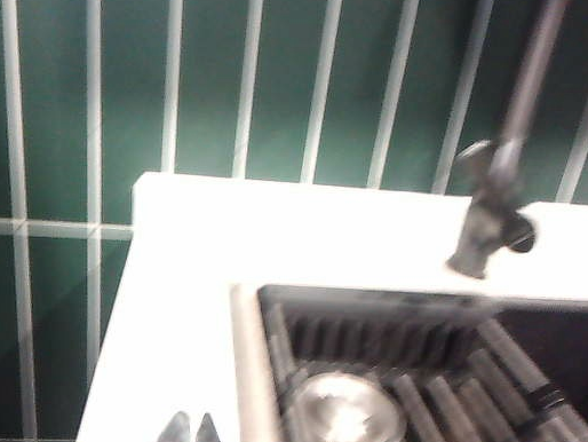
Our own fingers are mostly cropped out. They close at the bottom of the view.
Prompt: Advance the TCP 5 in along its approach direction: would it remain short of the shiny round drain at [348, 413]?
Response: Yes

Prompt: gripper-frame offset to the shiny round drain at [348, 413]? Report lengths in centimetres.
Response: Right 8.7 cm / down 24.3 cm / forward 21.5 cm

